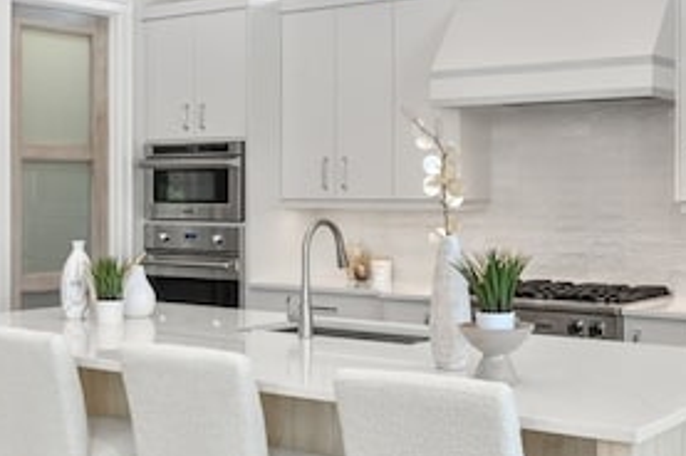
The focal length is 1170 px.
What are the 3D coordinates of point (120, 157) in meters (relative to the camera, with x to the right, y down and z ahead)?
(-1.30, -0.41, 6.75)

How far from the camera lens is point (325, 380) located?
3.00m

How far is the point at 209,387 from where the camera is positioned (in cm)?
290

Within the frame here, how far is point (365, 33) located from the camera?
6117mm

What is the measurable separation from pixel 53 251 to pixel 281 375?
3.69m

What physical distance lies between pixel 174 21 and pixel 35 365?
3720 millimetres

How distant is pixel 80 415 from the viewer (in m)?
3.27

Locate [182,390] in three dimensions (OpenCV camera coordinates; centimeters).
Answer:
(-41, 41, 296)

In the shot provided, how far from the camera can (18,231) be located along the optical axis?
247 inches

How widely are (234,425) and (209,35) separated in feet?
13.0

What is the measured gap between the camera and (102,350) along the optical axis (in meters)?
3.45

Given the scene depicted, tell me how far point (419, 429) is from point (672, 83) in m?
3.12

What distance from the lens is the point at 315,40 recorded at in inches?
248

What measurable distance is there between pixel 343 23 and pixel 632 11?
1.67m

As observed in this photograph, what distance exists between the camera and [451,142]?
582 cm

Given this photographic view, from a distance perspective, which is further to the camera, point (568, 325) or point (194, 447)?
point (568, 325)

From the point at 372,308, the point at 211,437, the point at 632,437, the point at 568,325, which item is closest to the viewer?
the point at 632,437

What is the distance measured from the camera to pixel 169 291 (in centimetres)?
668

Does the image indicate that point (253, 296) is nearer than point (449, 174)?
No

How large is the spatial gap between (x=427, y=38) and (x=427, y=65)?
0.14 metres

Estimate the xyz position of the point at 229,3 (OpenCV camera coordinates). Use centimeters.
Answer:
(-63, -124, 640)

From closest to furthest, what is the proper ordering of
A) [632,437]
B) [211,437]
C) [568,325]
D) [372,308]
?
[632,437]
[211,437]
[568,325]
[372,308]
